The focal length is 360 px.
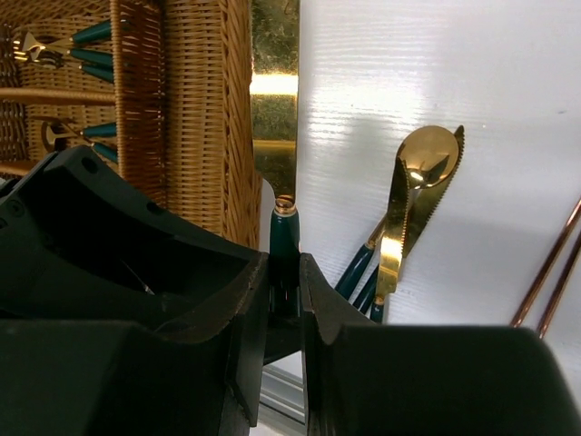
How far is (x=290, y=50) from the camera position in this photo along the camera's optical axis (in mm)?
102

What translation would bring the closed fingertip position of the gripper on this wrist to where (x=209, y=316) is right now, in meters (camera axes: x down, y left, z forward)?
(0.004, 0.015, -0.068)

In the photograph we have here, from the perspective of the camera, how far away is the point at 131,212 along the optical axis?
0.151 meters

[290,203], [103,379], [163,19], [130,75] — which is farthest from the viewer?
[163,19]

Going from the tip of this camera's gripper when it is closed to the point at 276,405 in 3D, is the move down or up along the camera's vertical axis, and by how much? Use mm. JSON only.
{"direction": "down", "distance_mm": 179}

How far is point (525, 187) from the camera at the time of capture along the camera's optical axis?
234 millimetres

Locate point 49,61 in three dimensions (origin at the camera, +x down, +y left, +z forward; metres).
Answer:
(-0.178, 0.287, 0.406)

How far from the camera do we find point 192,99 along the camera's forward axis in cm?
33.8

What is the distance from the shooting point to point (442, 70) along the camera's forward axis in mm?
244

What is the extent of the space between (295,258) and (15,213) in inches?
3.95

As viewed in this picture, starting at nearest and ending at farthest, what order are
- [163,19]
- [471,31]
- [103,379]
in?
[103,379], [471,31], [163,19]

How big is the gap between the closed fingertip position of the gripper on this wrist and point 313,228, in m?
0.164

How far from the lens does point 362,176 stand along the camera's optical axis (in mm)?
283

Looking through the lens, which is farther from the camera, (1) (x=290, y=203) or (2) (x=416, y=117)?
(2) (x=416, y=117)

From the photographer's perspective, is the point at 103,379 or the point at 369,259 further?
the point at 369,259

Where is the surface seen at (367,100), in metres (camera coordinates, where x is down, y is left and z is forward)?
(-0.088, -0.052, 0.271)

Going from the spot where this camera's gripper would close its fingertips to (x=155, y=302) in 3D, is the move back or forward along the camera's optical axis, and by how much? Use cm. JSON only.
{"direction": "back", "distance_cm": 1.9}

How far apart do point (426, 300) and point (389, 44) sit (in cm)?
19.4

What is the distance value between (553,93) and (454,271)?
133mm

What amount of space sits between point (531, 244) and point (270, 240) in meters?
0.197

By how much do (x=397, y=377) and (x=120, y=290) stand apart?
11.9 cm

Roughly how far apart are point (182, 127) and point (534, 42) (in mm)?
292

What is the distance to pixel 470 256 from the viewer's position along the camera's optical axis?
0.258 m

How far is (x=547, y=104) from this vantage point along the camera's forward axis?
0.725 ft

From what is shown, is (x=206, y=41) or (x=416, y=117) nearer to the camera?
(x=416, y=117)

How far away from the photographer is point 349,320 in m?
0.080

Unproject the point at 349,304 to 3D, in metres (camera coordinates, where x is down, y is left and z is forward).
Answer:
(0.023, -0.013, 0.092)
